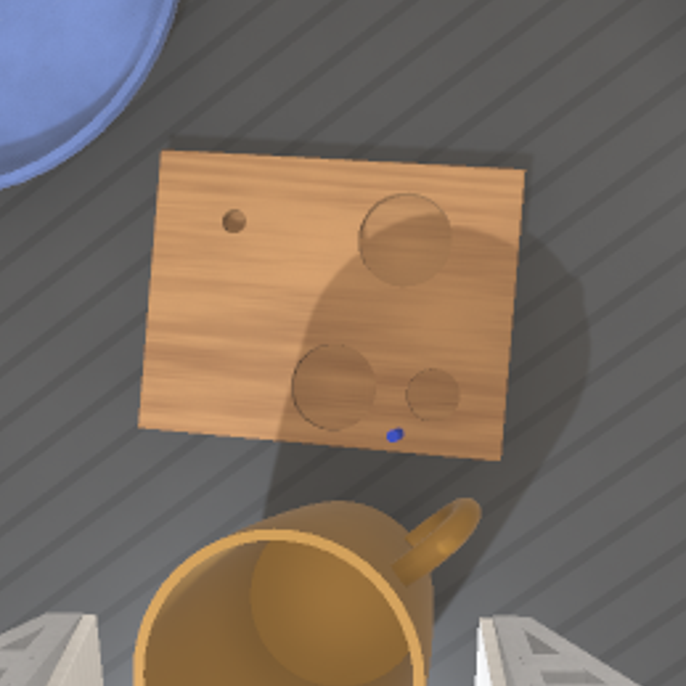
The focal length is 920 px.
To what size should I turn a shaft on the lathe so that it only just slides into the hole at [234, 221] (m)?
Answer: 0.01
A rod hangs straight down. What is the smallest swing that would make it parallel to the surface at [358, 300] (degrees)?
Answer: 90
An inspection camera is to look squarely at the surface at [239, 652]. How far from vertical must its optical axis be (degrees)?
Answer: 86
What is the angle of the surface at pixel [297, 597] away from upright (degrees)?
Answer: 90
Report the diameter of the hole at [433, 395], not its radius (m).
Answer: 0.02
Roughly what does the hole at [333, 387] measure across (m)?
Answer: 0.04
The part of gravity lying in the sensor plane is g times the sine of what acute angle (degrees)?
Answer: 10
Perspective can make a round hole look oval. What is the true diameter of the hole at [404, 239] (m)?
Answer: 0.04
